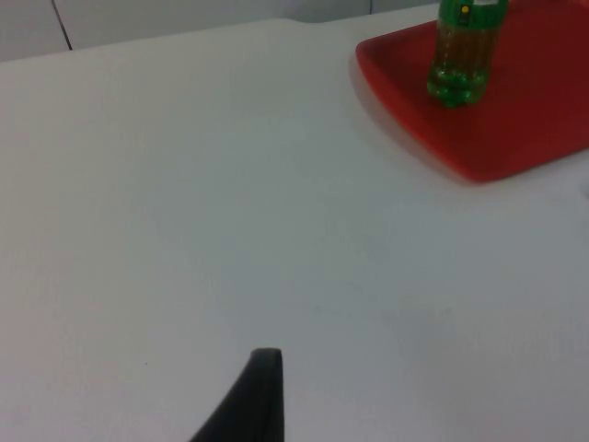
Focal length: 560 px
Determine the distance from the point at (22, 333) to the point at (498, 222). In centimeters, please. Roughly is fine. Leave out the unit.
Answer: 41
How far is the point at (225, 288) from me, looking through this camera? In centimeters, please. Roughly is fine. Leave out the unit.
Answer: 47
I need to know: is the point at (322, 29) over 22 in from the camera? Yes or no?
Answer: Yes.
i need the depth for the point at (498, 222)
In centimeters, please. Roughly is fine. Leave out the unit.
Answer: 51
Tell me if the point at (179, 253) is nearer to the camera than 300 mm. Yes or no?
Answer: No.
